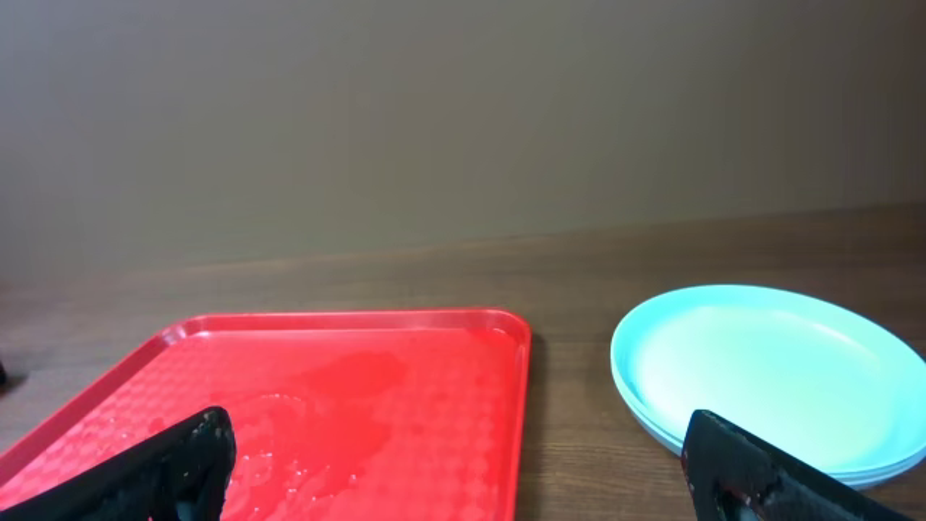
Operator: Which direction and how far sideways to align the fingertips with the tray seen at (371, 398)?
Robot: left 7.3 centimetres
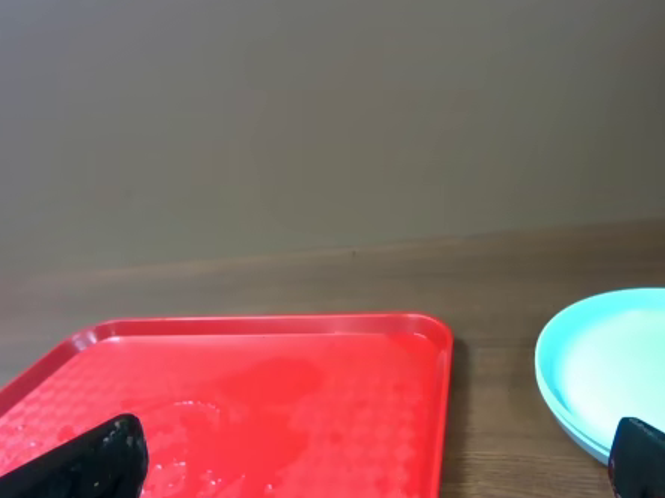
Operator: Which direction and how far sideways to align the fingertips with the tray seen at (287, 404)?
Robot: left 7.3 centimetres
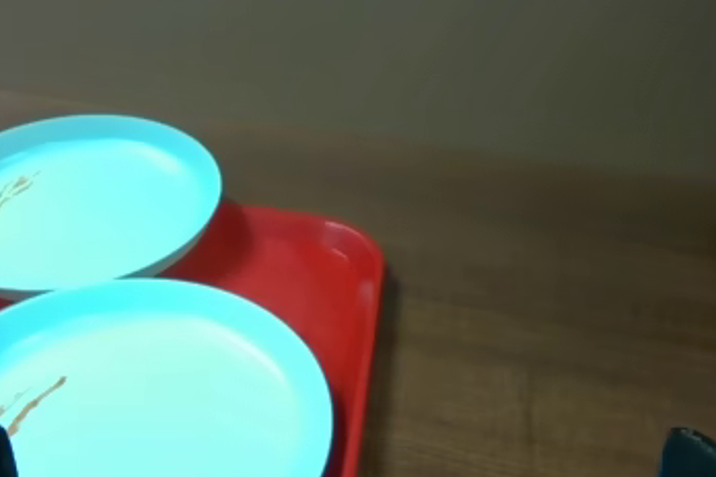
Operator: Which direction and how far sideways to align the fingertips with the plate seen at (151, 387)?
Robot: left 9.0 centimetres
